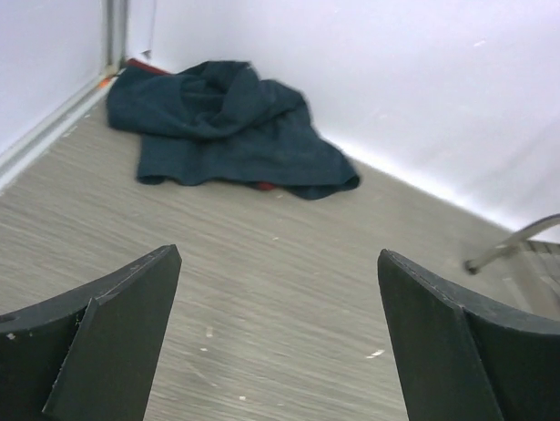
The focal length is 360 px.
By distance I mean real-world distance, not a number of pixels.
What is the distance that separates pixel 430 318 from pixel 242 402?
27.1cm

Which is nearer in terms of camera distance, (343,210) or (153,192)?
(153,192)

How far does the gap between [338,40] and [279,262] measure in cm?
32.9

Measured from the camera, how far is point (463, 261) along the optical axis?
54.6 centimetres

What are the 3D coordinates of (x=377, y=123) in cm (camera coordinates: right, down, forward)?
(16.0, -14.3, 58.6)

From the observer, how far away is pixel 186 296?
0.358 metres

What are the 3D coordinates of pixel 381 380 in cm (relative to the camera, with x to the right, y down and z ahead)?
(10.8, 18.2, 37.5)

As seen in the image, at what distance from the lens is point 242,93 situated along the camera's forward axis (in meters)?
0.469

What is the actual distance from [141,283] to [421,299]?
0.084m

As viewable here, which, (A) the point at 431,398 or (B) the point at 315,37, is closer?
(A) the point at 431,398

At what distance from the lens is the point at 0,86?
14.44 inches

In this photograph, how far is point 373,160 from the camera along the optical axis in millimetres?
624

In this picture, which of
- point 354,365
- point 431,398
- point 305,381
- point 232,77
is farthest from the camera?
point 232,77

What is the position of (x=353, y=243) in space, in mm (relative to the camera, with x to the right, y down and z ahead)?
(101, 45, 486)

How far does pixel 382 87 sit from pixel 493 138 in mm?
200

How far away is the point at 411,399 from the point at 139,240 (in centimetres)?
33.0

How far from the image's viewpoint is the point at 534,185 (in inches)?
23.96

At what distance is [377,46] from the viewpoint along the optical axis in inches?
19.88

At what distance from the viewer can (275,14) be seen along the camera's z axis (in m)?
0.501

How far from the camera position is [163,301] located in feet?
0.426

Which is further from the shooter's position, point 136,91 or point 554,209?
point 554,209

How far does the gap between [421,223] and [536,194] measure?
24.0 centimetres

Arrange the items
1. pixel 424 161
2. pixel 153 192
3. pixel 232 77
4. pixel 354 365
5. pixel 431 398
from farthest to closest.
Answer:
pixel 424 161 → pixel 232 77 → pixel 153 192 → pixel 354 365 → pixel 431 398
